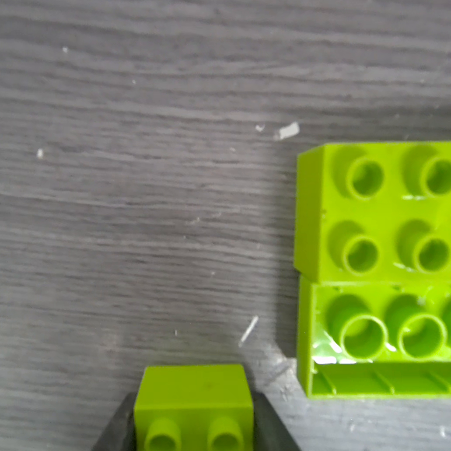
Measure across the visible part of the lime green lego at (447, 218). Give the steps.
Real size: about 3.1 cm
Endpoints: (447, 142), (447, 282)
Size in pixels = 282 - 142 = 140 px
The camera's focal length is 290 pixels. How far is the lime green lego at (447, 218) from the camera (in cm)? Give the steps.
Distance = focal length * real size / size in pixels = 290 * 3.1 / 140 = 6.4 cm
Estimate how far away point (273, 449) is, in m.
0.07
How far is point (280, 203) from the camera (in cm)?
8.7
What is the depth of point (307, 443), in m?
0.10
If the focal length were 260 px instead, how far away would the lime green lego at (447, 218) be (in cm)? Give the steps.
Distance = focal length * real size / size in pixels = 260 * 3.1 / 140 = 5.8 cm
